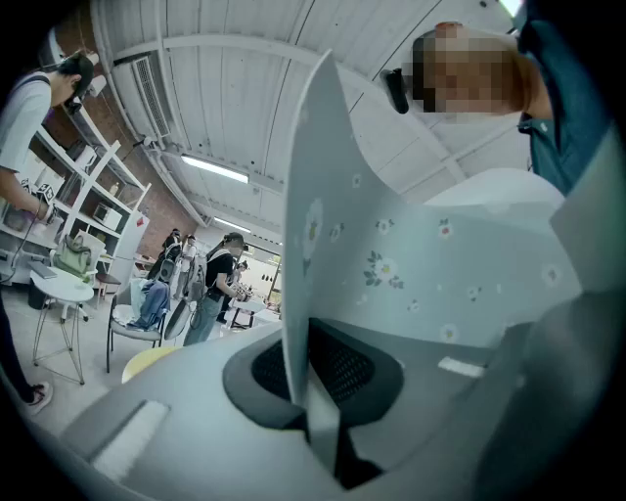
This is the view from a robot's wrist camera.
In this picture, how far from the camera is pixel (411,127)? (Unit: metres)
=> 1.090 m
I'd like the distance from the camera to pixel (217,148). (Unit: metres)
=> 1.911 m
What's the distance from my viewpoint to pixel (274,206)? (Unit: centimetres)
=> 337.7 cm
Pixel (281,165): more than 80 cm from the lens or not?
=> yes
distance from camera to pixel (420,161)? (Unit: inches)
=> 55.8 in
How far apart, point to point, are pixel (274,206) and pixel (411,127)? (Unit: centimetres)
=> 298.1 cm
